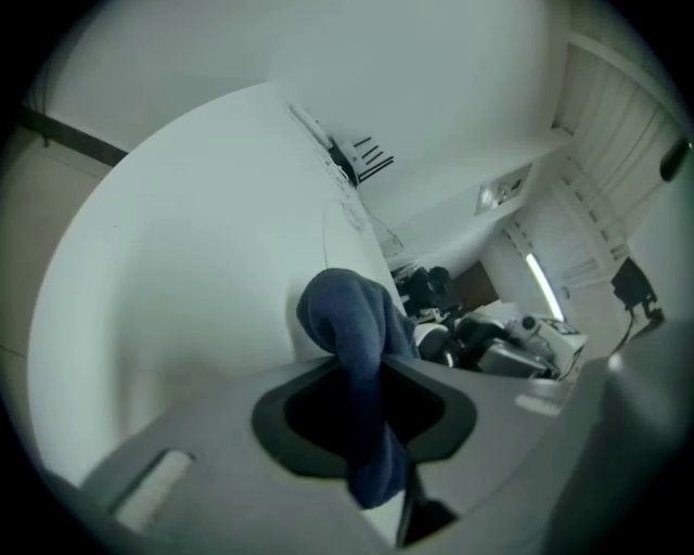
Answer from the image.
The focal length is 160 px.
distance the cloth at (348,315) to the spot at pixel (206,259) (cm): 10
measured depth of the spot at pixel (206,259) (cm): 8
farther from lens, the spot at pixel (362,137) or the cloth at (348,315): spot at pixel (362,137)
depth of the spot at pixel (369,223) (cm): 62
